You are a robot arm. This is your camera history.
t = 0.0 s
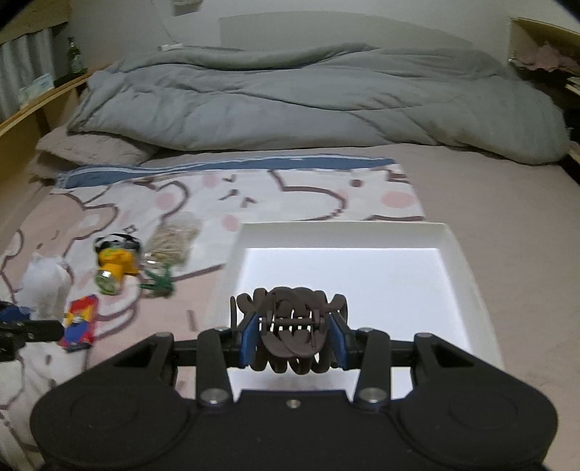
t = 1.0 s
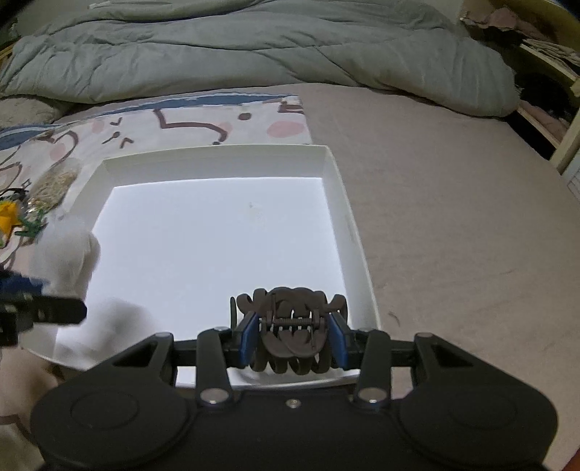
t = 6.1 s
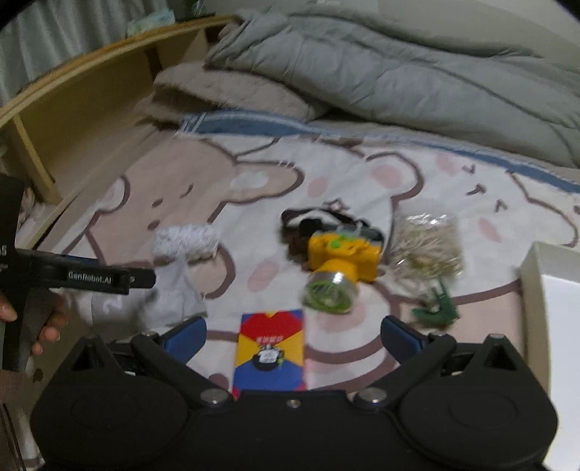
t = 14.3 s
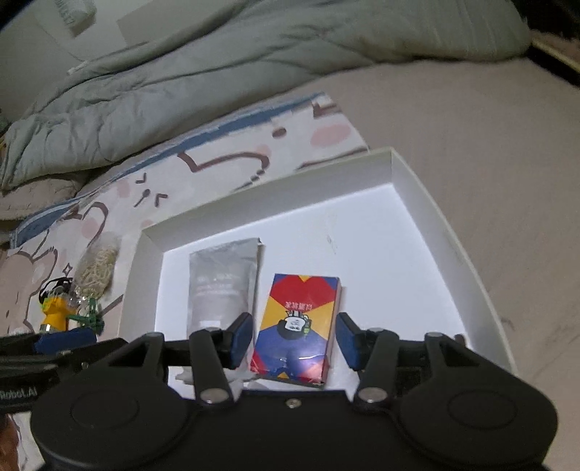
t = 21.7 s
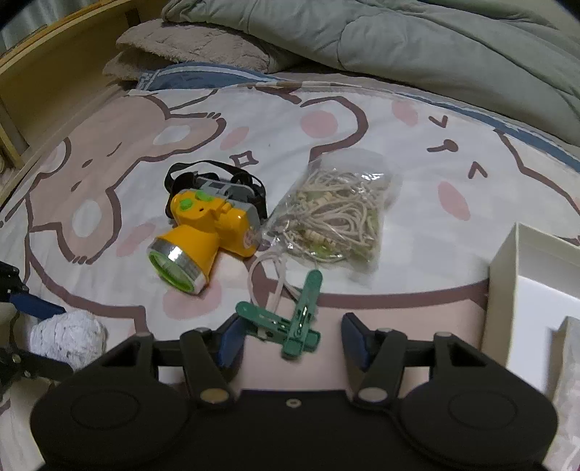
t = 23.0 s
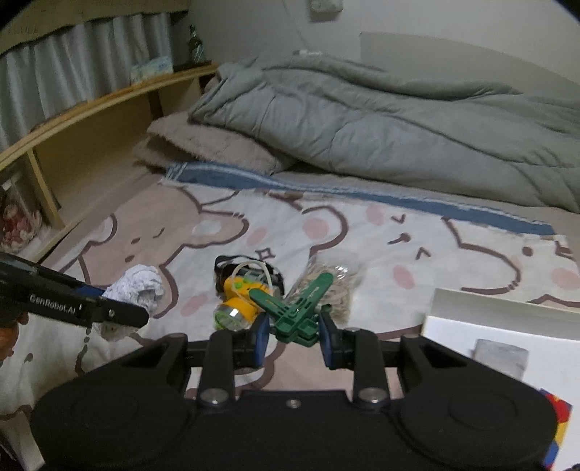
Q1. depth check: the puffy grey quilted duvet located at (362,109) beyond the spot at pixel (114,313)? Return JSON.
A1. {"result": true}

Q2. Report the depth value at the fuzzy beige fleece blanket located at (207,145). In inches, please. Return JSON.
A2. {"result_in": 25.2}

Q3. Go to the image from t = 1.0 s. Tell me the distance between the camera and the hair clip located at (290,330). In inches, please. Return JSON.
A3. {"result_in": 5.5}

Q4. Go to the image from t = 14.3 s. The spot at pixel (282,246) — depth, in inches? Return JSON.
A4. {"result_in": 11.3}

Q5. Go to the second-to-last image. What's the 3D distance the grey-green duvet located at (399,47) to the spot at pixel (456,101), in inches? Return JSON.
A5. {"result_in": 5.6}

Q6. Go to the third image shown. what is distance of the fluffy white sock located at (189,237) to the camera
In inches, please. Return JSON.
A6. {"result_in": 11.7}

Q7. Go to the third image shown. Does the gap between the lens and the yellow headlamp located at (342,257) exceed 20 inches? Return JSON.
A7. {"result": false}

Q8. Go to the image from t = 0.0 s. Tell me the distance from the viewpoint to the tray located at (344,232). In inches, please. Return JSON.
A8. {"result_in": 15.5}

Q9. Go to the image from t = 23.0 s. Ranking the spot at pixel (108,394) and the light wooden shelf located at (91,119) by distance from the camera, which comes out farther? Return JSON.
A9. {"result": "light wooden shelf located at (91,119)"}

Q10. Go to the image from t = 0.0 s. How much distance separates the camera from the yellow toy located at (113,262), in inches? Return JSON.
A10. {"result_in": 14.3}

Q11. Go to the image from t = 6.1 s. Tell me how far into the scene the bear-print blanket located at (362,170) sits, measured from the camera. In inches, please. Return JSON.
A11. {"result_in": 15.3}

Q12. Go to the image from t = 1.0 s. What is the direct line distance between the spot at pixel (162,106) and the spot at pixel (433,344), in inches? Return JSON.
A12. {"result_in": 22.5}

